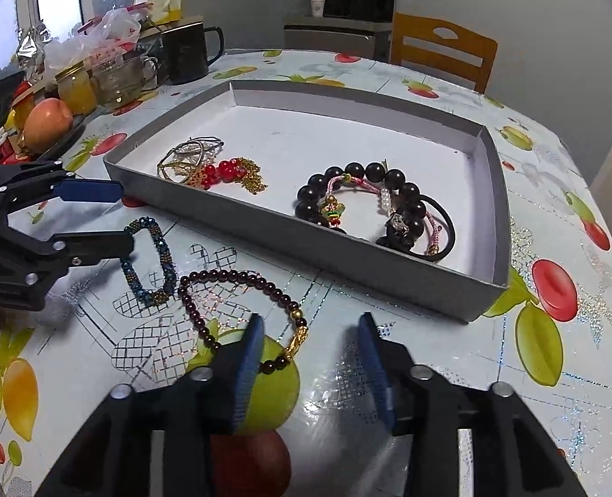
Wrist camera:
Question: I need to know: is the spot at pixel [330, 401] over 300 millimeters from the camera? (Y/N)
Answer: N.

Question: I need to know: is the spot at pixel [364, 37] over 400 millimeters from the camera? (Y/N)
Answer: Y.

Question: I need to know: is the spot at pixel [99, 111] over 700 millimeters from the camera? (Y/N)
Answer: N.

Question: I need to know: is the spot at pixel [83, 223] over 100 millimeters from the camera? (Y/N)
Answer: Y.

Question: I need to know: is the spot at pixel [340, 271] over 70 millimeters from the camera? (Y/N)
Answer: Y.

